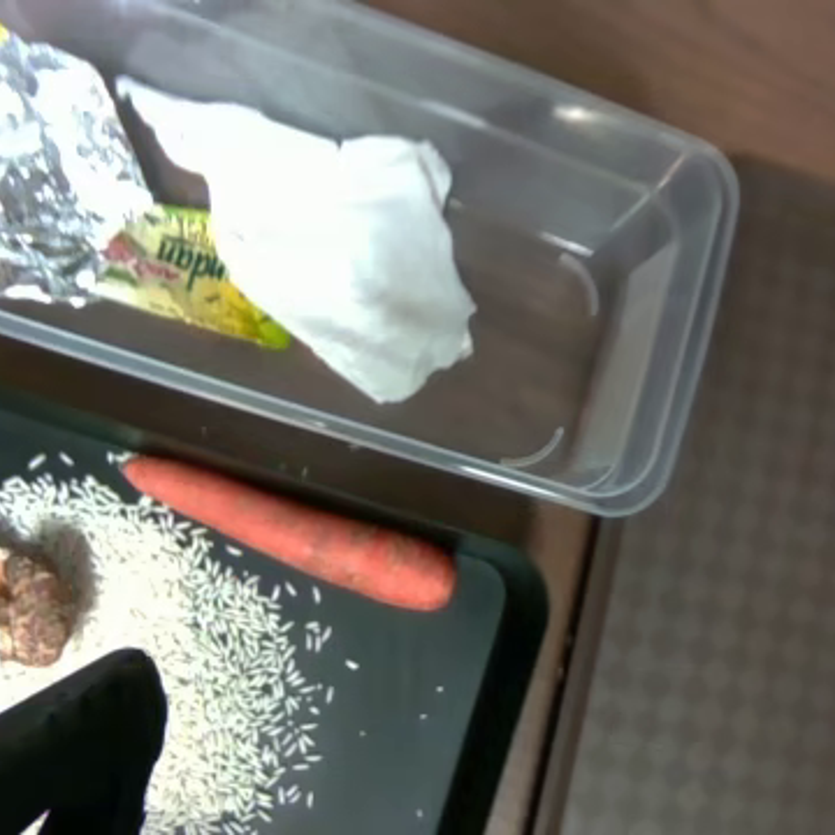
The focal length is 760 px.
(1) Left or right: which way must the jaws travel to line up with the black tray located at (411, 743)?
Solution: left
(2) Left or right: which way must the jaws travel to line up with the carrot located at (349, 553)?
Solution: left
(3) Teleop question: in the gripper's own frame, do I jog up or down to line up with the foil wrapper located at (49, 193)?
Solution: up
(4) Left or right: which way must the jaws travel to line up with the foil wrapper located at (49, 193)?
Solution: left
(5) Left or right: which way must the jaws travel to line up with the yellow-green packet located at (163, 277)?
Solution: left
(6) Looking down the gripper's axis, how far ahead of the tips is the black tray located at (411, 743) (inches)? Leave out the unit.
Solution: 5.8
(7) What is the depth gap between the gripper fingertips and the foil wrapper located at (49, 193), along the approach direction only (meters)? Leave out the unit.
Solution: 0.226
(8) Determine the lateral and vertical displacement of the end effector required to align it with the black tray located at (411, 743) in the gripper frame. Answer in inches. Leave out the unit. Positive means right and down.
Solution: -1.8, 7.2
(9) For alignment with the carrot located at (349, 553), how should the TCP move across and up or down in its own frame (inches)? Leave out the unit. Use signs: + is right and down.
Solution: -2.6, 4.0
